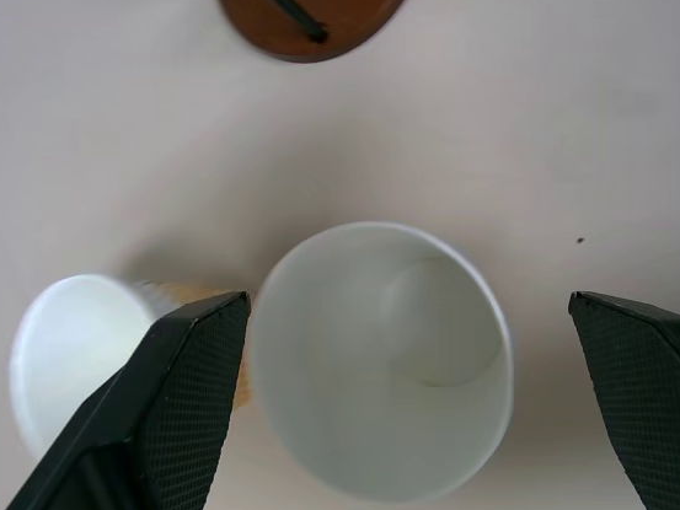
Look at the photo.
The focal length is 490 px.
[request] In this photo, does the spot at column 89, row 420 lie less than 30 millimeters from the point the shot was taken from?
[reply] no
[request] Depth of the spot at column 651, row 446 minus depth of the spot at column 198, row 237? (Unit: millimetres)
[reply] about -182 millimeters
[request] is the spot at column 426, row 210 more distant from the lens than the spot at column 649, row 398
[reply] yes
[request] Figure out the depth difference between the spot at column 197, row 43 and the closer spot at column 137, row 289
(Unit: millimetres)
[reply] about 65 millimeters
